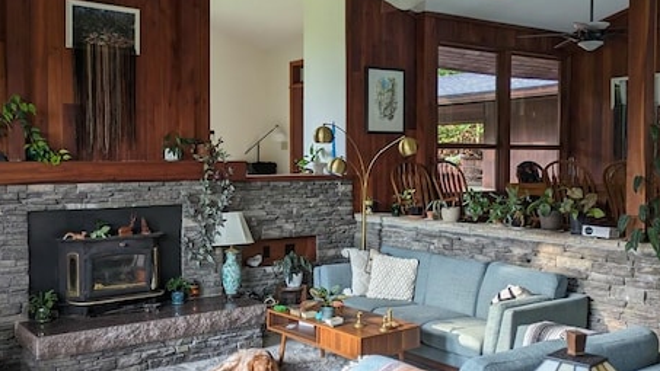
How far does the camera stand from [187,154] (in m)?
5.98

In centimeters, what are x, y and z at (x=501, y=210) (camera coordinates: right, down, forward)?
(148, 21, 586)

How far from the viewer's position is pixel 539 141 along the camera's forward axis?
31.3ft

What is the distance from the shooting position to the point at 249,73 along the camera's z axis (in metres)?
10.2

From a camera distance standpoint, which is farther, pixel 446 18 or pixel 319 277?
pixel 446 18

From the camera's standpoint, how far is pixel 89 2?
5.47m

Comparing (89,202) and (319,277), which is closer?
(89,202)

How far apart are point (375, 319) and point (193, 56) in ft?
9.47

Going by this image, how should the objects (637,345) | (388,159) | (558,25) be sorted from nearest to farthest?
(637,345) → (388,159) → (558,25)

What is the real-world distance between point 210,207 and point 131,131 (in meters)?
0.97

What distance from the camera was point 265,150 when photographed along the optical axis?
33.7 ft

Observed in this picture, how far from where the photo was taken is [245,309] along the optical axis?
571 cm

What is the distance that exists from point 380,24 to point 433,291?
3.22 m

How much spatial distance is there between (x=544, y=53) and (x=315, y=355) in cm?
595

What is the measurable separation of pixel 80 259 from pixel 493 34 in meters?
5.95

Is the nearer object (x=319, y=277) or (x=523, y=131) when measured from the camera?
(x=319, y=277)

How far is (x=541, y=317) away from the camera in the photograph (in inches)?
183

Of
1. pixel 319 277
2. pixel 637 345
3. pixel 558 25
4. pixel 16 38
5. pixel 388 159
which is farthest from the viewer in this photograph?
pixel 558 25

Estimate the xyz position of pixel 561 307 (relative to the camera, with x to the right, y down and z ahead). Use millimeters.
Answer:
(1628, 862, 4819)

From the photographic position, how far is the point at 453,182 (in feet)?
25.2

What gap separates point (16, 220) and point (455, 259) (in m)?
3.61

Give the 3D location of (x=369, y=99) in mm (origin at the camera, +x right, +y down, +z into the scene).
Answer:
(432, -954, 7423)

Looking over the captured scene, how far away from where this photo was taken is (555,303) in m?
4.81
